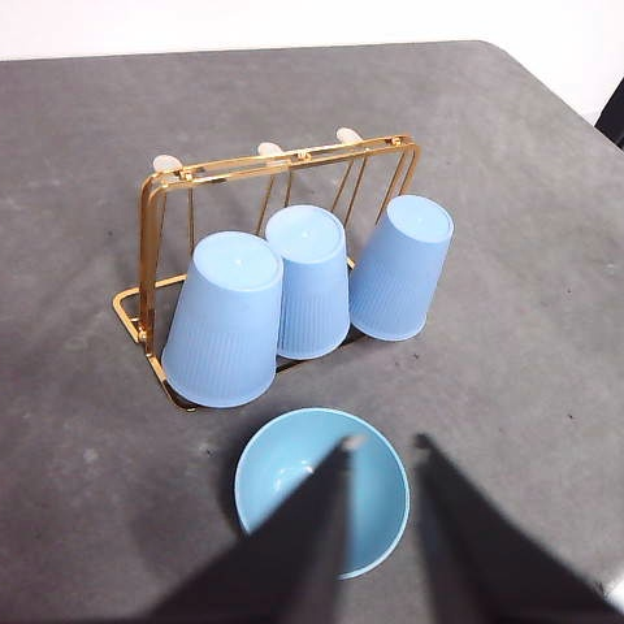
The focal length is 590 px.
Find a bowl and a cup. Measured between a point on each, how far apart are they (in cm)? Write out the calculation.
Bowl: at (284, 454), depth ≈ 43.6 cm
Cup: at (220, 351), depth ≈ 39.0 cm
Offset in the image plane ≈ 8.6 cm
Depth offset = 43.6 − 39.0 = 4.6 cm
Straight-line distance = √(offset in the image plane² + depth offset²) = √(8.6² + 4.6²) = 9.8 cm
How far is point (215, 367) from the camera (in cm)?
40.0
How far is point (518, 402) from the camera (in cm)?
58.1
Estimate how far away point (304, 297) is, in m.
0.427
